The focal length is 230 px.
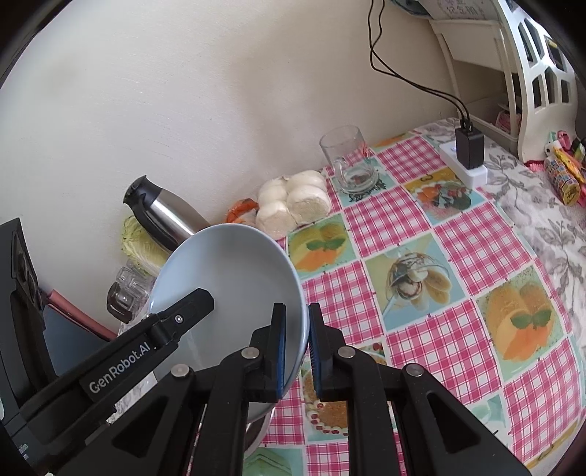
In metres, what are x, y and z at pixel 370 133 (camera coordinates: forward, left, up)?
(0.507, -0.207, 0.312)

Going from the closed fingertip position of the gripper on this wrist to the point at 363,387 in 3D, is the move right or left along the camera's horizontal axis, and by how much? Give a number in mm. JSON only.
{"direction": "right", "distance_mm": 21}

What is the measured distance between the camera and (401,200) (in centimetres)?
35.0

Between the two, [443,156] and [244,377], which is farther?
[443,156]

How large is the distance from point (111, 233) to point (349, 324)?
0.854 meters

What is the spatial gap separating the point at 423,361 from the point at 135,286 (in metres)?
0.744

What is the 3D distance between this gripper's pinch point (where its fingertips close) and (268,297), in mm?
19

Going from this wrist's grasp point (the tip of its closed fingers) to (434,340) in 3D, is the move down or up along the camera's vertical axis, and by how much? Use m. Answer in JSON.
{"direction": "down", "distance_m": 0.068}

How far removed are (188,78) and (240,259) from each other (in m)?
0.496

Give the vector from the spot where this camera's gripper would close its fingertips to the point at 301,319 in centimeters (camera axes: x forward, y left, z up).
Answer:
(-2.8, -0.4, 0.5)

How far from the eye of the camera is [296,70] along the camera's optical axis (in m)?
0.385

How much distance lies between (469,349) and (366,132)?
0.536m

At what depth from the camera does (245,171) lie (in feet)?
1.872

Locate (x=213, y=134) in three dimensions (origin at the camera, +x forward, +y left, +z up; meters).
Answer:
(0.480, 0.195, 0.290)

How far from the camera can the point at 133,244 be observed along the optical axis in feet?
1.556

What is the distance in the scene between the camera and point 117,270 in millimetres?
794

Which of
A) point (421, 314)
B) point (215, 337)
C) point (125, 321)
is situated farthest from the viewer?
point (125, 321)

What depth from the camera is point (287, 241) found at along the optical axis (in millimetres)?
436

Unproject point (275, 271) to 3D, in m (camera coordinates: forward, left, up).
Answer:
(0.134, 0.010, -0.012)

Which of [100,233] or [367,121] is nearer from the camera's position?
[367,121]

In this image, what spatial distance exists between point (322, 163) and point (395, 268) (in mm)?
387

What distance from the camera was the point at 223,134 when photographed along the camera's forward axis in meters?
0.485

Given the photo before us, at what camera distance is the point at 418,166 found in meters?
0.375

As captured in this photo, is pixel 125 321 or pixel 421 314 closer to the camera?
pixel 421 314

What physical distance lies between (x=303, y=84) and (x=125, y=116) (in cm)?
46.2

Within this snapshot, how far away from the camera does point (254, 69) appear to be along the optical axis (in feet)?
1.227

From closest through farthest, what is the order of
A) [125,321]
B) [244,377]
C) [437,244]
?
[244,377], [437,244], [125,321]
